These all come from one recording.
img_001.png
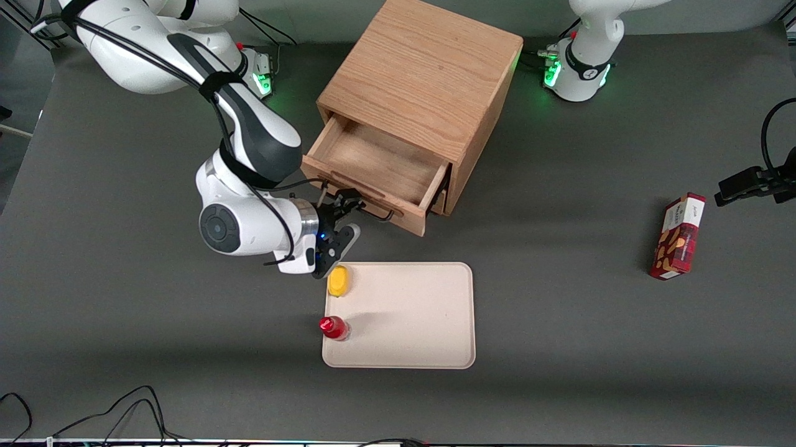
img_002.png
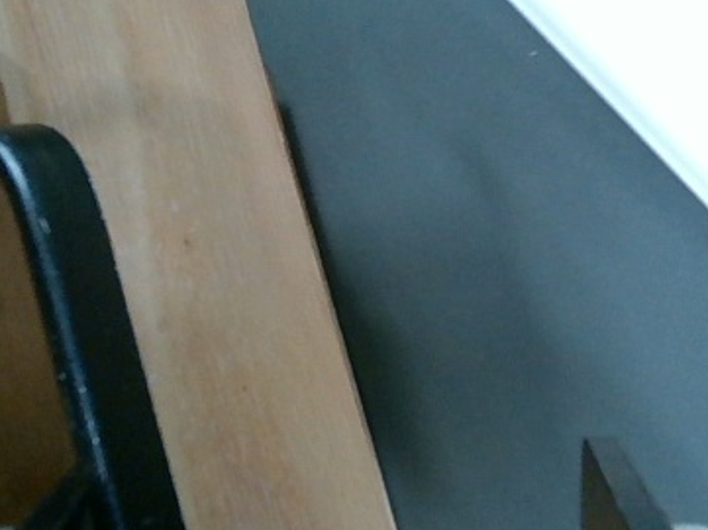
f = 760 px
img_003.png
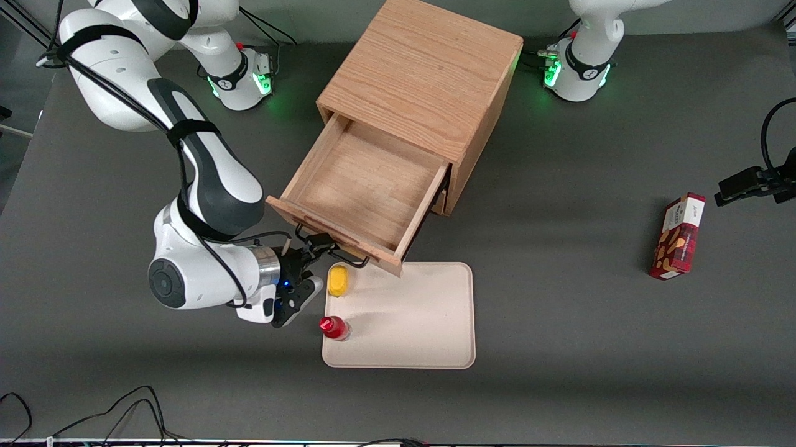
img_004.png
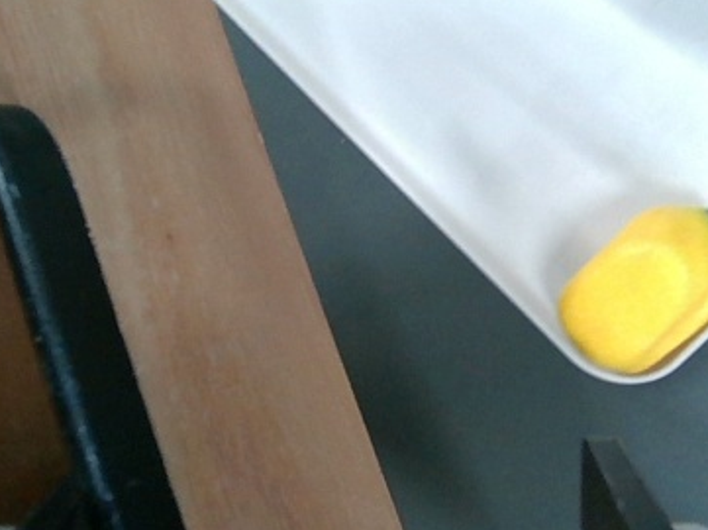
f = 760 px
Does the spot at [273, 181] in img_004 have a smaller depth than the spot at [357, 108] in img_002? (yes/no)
yes

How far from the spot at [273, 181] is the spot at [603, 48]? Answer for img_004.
around 17.8 cm

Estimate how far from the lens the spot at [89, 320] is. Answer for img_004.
around 12.3 cm

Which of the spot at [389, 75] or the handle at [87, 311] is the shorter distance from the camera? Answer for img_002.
the handle at [87, 311]

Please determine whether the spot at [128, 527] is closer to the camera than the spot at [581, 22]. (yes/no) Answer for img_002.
yes

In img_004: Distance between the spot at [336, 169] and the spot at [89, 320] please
around 29.9 cm

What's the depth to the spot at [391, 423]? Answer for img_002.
around 44.1 cm

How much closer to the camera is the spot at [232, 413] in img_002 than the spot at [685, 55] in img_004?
10.2 cm

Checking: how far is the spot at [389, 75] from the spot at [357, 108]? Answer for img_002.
around 2.7 cm

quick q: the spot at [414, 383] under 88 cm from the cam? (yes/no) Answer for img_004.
yes

